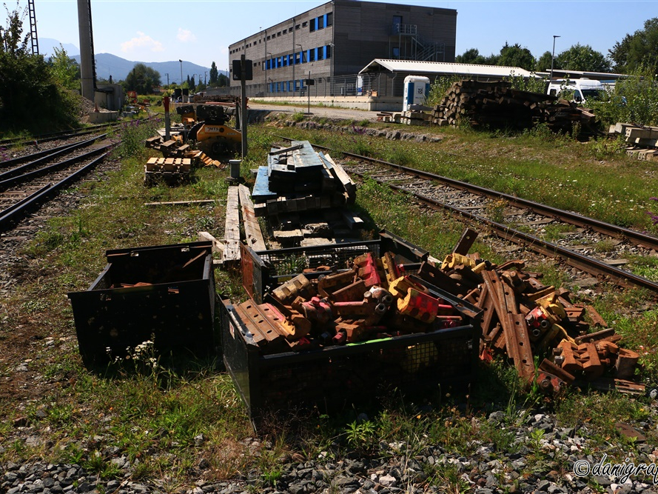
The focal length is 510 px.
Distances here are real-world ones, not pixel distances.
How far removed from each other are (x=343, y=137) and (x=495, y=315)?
1878cm

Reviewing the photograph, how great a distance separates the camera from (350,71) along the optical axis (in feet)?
214

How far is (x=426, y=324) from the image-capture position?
4016 mm

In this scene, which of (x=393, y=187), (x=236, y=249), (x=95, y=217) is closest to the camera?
(x=236, y=249)

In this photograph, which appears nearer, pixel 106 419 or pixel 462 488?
pixel 462 488

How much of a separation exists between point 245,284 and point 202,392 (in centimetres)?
212

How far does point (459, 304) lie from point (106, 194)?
1074cm

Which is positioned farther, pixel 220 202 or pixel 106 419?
pixel 220 202

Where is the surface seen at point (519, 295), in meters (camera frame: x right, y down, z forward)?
(1.89, 0.48, 5.01)

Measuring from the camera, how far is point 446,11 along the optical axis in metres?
68.7

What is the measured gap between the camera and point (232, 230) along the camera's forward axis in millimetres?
8186

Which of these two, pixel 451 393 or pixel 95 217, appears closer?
pixel 451 393

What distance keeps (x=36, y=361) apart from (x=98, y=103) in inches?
2097

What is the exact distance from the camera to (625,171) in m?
13.1

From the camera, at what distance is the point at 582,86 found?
3297 cm

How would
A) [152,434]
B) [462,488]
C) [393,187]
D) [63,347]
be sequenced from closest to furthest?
[462,488] < [152,434] < [63,347] < [393,187]

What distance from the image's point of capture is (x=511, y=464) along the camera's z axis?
3301 millimetres

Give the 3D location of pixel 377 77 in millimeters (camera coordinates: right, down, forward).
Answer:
(4663, -16133, 48454)

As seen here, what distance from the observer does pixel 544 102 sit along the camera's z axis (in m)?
19.8

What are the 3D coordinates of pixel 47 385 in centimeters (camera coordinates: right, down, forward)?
(-239, 118, 440)

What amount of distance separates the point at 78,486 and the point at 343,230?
19.4 feet

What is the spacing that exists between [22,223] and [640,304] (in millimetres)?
10527

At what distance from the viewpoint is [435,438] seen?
3538mm
